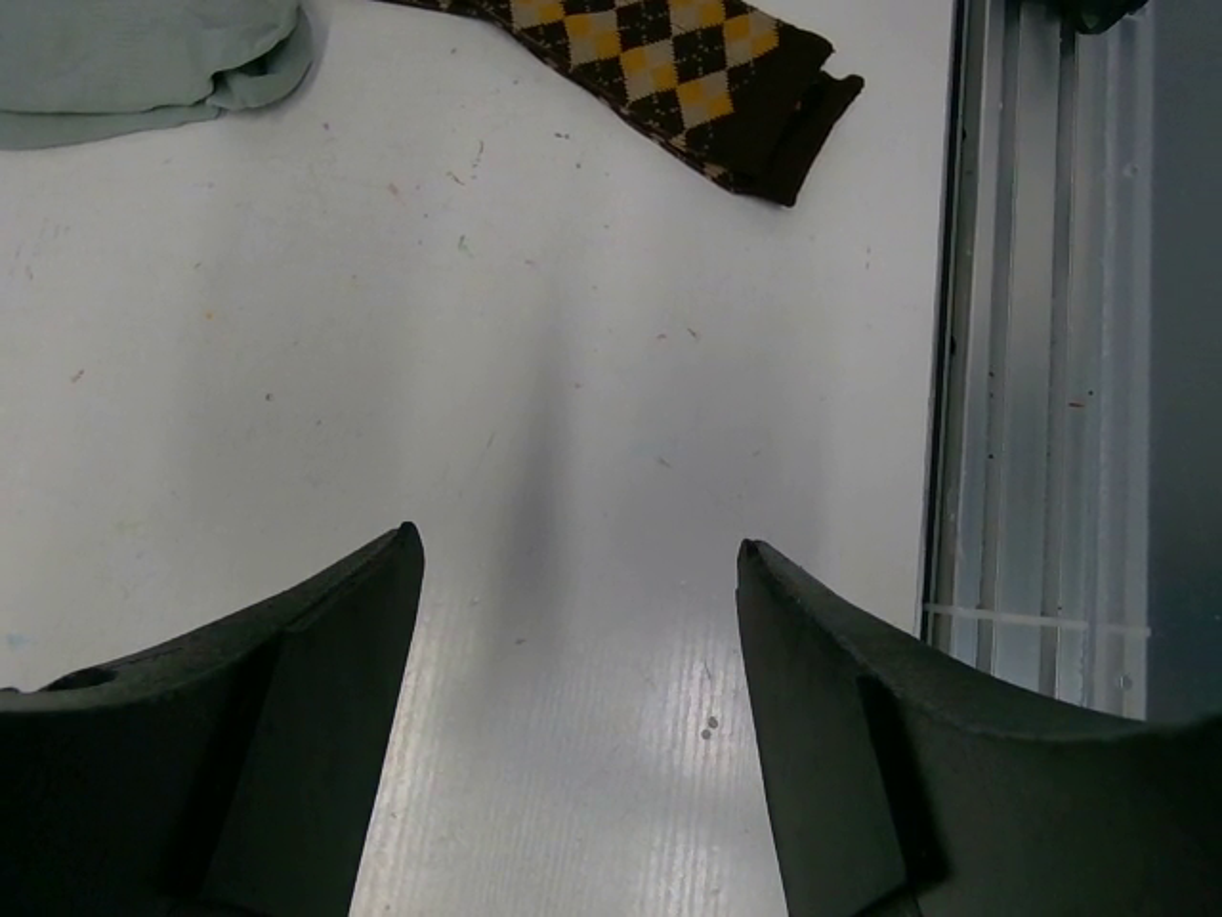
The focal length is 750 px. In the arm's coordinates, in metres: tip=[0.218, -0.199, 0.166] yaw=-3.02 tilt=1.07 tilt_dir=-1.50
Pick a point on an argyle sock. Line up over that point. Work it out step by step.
Argyle sock: pixel (715, 77)
Going straight down, the gripper lands at: (564, 577)
Gap right in the picture ~ 0.063 m
Gap up in the picture ~ 0.223 m
Picture right, in the arm's axes = (cos(yaw), sin(yaw)) = (cos(-3.02), sin(-3.02)) = (-0.993, -0.121)
Picture up, in the arm's axes = (-sin(yaw), cos(yaw)) = (0.121, -0.993)
Move = gap right * picture right + gap up * picture up = 0.063 * (-0.993, -0.121) + 0.223 * (0.121, -0.993) = (-0.036, -0.229) m
Target = tip + move = (0.218, -0.199) + (-0.036, -0.229) = (0.182, -0.428) m
Distance to move = sqrt((-0.036)**2 + (-0.229)**2) = 0.232 m
Lined up to begin with (within 0.02 m)? 0.232 >= 0.02, so no
